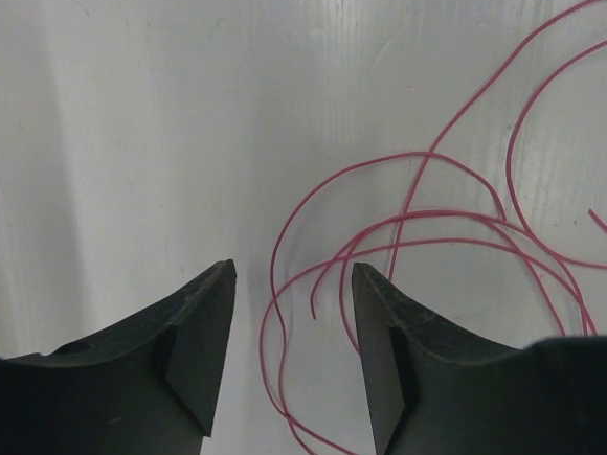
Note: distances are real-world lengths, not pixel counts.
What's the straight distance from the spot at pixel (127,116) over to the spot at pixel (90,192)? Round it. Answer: 0.04 meters
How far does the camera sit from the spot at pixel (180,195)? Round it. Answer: 0.17 meters
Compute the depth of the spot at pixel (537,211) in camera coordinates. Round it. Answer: 0.15 meters
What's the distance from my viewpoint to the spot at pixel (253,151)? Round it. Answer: 0.16 meters
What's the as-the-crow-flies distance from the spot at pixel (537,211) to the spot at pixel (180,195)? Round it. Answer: 0.14 meters
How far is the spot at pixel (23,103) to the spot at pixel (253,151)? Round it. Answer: 0.10 meters
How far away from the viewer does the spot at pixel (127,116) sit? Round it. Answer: 0.17 meters
